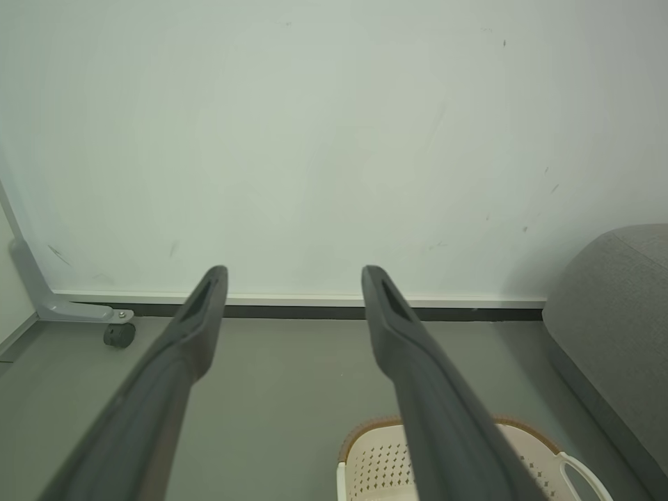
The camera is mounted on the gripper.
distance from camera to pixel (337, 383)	0.668 m.
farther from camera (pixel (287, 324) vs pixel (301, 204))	Pixel (287, 324).
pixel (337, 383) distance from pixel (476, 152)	0.518 m.
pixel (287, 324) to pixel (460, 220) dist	0.444 m.
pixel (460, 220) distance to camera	0.731 m.
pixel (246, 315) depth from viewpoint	0.788 m.
